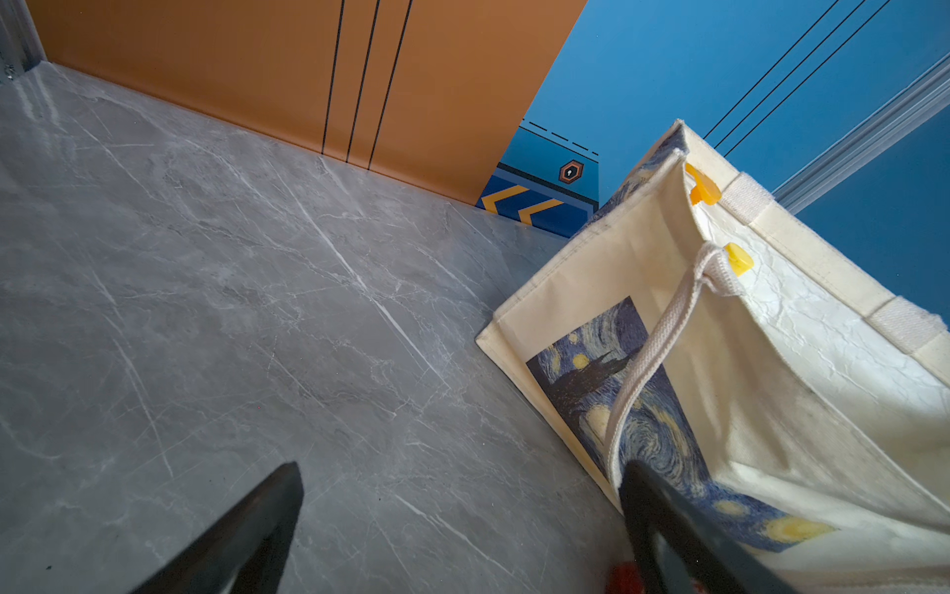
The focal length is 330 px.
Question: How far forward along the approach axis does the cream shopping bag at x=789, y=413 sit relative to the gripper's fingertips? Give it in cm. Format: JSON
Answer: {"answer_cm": 6.6}

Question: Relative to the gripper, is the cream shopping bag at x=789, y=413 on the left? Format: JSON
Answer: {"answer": false}

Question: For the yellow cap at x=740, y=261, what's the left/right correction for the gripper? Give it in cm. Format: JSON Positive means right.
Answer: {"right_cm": 24.4}

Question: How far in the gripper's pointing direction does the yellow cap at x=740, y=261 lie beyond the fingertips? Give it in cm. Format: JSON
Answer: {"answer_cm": 21.1}

